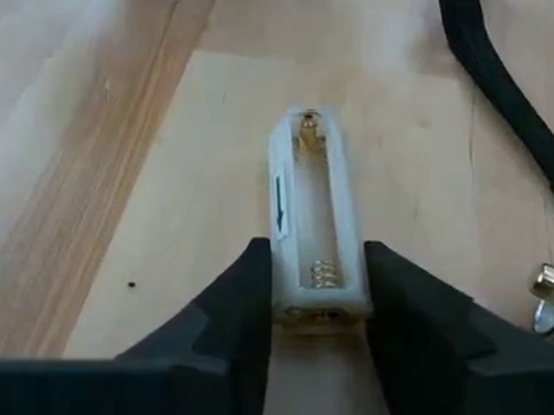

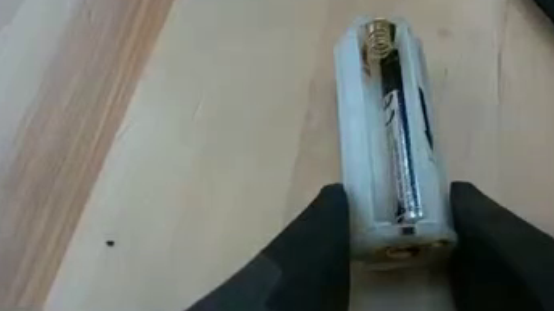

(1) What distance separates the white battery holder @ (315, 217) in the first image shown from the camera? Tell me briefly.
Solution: That's 4.1 inches.
